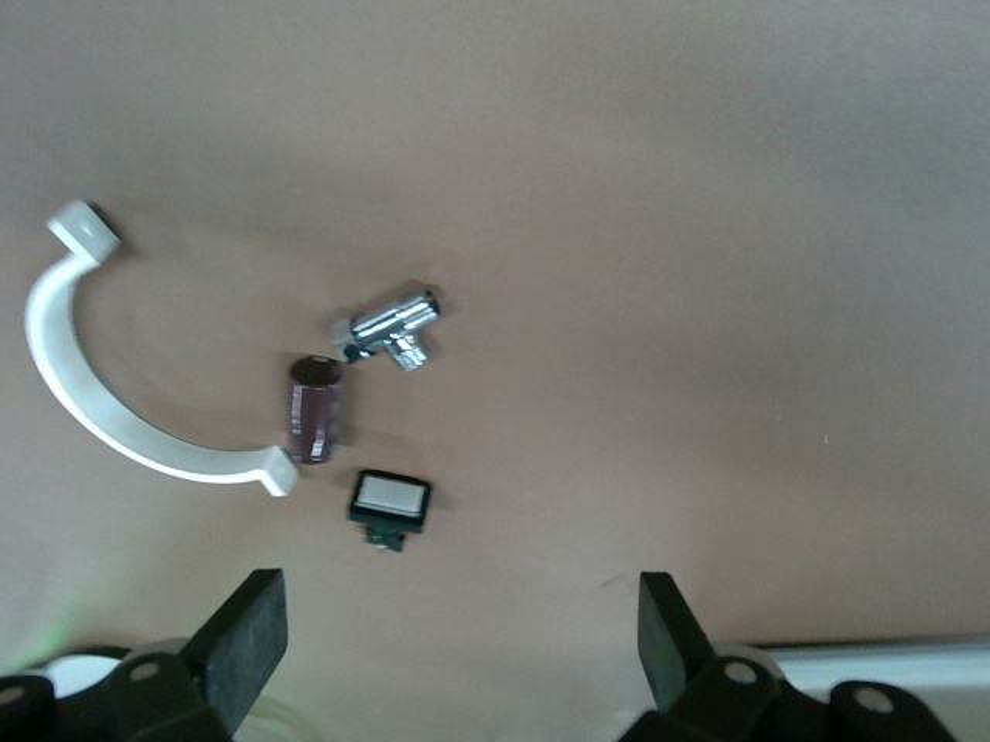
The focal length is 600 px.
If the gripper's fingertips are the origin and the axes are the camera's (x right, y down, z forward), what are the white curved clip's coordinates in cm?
(-23.4, -3.7, 20.9)
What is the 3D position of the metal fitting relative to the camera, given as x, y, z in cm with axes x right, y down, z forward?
(-5.5, -2.6, 31.5)
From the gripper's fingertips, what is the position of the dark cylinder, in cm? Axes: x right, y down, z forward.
(-9.5, -4.4, 17.7)
